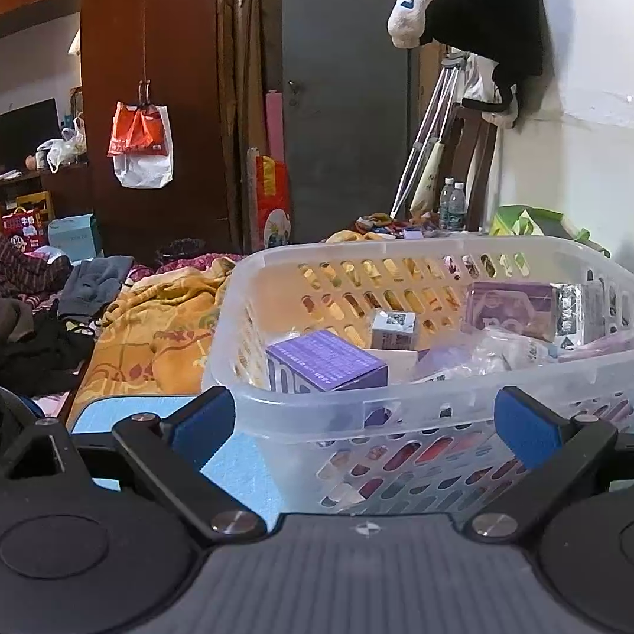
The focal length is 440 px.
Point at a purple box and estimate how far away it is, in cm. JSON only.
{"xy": [319, 361], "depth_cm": 22.3}
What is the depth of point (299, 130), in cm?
247.4
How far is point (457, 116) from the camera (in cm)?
167.9
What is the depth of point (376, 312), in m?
0.349
